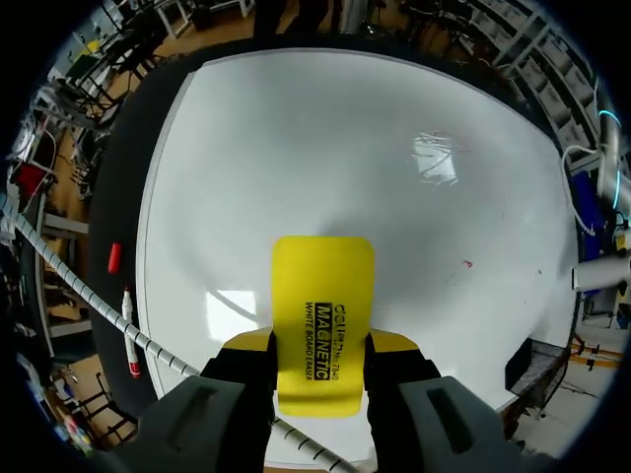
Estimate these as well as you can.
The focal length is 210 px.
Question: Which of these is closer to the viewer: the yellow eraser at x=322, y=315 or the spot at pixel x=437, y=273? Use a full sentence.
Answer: From the camera's viewpoint, the closer of the yellow eraser at x=322, y=315 and the spot at pixel x=437, y=273 is the yellow eraser at x=322, y=315.

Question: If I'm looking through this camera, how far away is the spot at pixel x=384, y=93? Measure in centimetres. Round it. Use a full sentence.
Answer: Relative to the camera, the spot at pixel x=384, y=93 sits at a depth of 20 centimetres.

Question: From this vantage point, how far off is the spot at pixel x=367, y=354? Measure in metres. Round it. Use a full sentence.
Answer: The spot at pixel x=367, y=354 appears at a camera distance of 0.08 metres.

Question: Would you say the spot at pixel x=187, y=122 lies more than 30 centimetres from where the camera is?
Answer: No.

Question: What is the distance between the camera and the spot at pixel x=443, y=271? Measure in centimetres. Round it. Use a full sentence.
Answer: The spot at pixel x=443, y=271 sits 18 centimetres from the camera.

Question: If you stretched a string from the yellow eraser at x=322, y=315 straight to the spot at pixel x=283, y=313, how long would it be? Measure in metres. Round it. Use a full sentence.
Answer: The distance of the yellow eraser at x=322, y=315 from the spot at pixel x=283, y=313 is about 0.02 metres.

